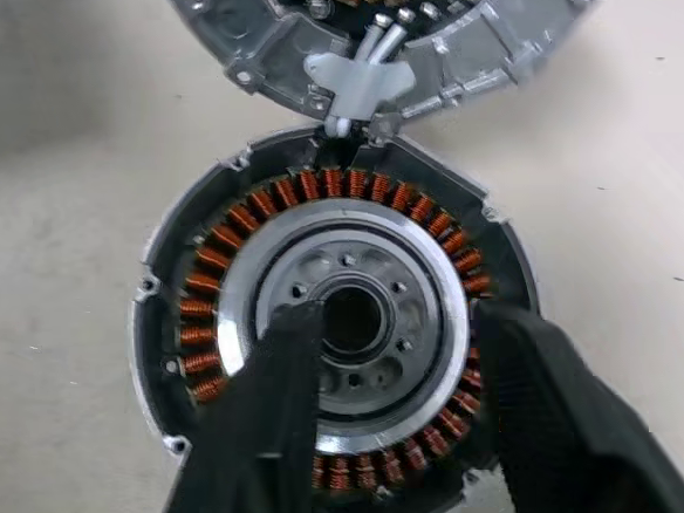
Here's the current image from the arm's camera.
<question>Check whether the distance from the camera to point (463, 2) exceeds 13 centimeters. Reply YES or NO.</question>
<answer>NO</answer>
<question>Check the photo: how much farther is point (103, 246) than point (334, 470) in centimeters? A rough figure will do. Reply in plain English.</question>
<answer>2 centimeters.</answer>
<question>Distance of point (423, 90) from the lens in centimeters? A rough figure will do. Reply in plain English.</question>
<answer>Estimated at 10 centimeters.</answer>
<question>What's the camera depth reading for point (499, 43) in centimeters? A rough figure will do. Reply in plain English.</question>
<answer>10 centimeters.</answer>
